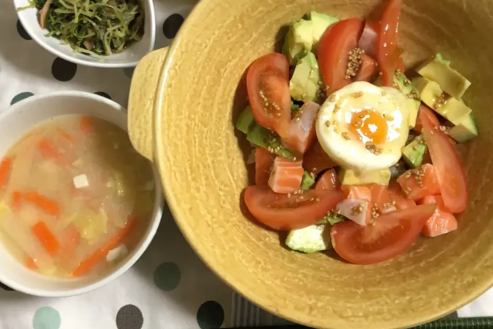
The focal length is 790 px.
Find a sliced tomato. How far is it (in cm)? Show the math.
Position in the image: (380, 236)
Endpoints: (335, 250), (434, 210)
Apparent span = sqrt((434 - 335)**2 + (250 - 210)**2) = 107 px
Physical span ~ 5.6 cm
Distance from the camera = focal length * physical span / apparent span = 790 * 5.6 / 107 = 41.3 cm
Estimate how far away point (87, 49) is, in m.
0.458
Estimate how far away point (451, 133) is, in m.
0.435
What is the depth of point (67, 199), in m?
0.456
